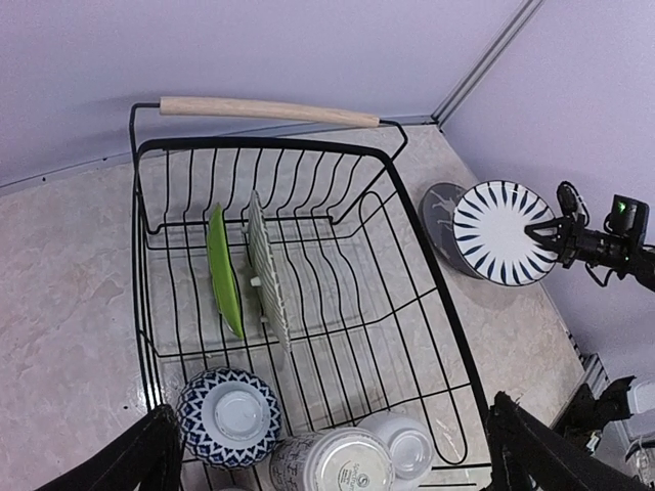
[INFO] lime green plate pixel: (223, 268)
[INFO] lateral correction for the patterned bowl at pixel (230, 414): Left.
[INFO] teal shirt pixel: Not in the image.
